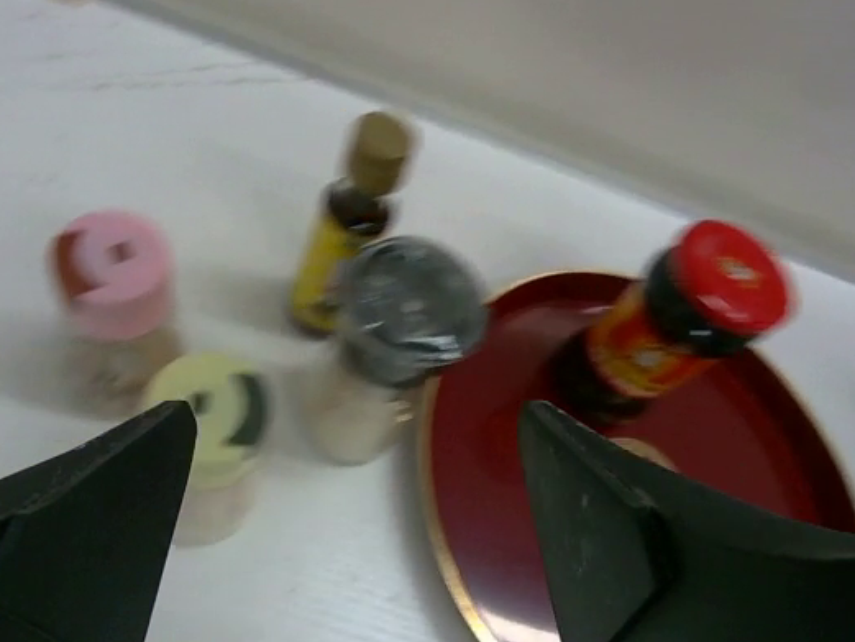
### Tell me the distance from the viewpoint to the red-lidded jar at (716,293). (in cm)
30.3

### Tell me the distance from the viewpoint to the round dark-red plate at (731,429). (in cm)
44.1

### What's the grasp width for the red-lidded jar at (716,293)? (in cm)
5.8

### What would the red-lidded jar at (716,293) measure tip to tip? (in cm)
14.1

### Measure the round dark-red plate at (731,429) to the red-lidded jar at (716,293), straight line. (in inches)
7.2

